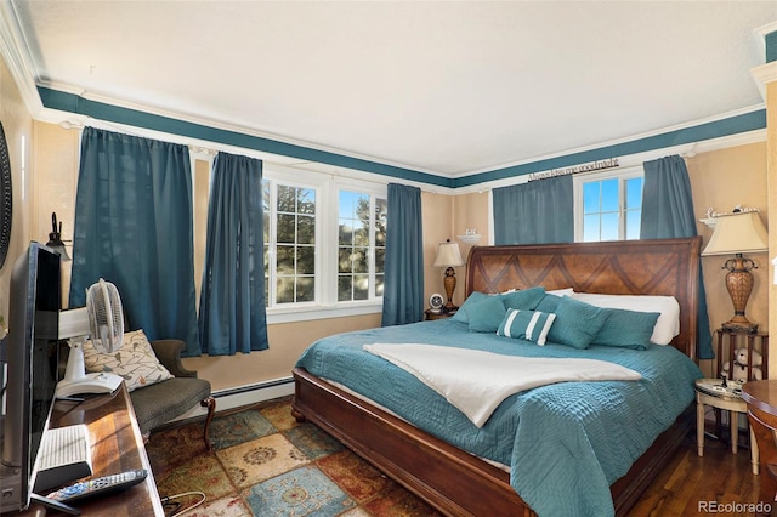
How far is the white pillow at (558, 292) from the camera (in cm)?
367.8
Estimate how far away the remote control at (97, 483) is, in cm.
97.3
